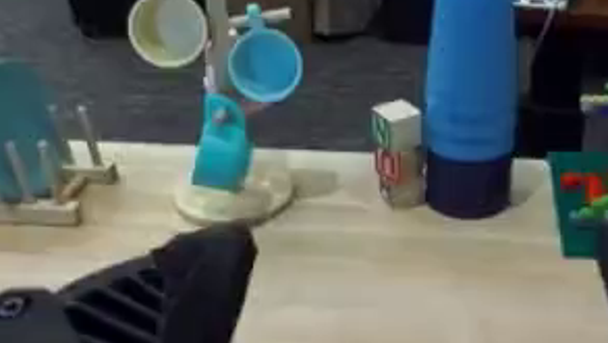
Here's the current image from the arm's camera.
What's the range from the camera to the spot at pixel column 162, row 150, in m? 0.760 meters or so.
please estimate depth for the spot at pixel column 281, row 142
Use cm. That's 265.2 centimeters.
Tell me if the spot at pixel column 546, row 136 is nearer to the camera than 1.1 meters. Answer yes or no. No
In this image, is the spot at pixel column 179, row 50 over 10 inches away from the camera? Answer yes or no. Yes
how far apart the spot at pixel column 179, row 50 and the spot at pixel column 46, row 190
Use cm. Best guess: 18.9 centimeters.
